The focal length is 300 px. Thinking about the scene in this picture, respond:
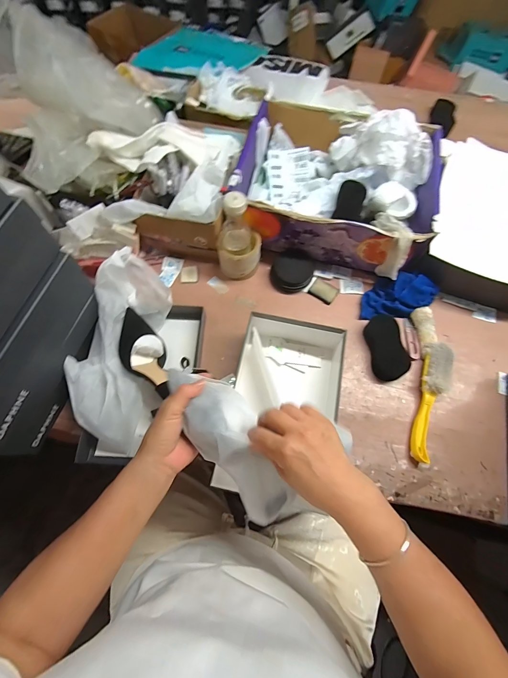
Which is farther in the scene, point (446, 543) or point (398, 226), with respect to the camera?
point (446, 543)

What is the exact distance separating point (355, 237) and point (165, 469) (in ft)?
1.684

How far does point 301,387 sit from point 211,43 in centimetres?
121.1

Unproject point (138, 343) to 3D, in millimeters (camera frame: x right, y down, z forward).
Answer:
(-208, 7, 546)

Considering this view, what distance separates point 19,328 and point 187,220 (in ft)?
1.139

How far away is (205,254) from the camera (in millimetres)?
674

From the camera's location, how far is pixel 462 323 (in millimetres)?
648

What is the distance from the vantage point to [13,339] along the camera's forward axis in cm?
42.2

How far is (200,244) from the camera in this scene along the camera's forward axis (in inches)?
25.95

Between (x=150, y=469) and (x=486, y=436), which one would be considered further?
(x=486, y=436)

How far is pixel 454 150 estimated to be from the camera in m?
0.675

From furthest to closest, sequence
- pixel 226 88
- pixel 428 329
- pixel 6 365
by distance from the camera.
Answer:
pixel 226 88, pixel 428 329, pixel 6 365

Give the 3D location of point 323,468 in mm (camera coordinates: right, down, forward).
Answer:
(69, 128, 300)

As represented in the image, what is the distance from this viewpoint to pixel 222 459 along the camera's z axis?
368 mm

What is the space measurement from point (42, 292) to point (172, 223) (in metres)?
0.291

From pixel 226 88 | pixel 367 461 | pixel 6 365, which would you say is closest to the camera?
pixel 6 365

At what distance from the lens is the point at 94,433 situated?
497 mm

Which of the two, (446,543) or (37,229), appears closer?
(37,229)

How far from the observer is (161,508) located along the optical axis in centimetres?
50.2

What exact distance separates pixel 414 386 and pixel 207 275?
487mm

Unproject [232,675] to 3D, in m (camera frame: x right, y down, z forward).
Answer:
(-0.015, 0.242, 0.218)

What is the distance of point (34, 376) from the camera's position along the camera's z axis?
0.473 m

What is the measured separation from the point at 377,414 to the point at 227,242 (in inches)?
17.94
